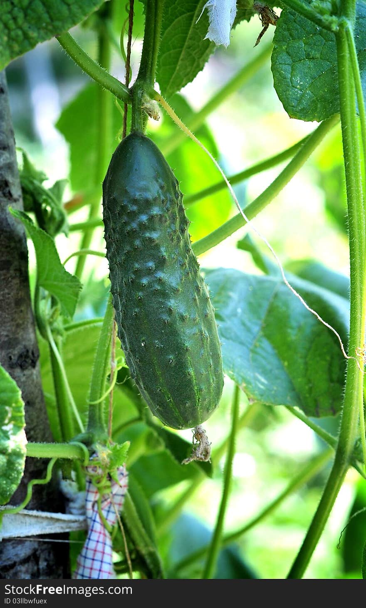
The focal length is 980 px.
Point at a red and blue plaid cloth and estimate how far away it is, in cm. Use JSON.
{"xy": [97, 532], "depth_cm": 42.4}
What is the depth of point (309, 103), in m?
0.39
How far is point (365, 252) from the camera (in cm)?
37.7
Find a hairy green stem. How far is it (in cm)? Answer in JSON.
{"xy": [356, 298], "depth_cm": 38.3}
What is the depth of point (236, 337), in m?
0.48
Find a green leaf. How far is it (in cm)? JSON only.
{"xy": [280, 340], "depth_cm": 48.9}
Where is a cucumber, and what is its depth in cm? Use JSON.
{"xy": [159, 287], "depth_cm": 36.7}
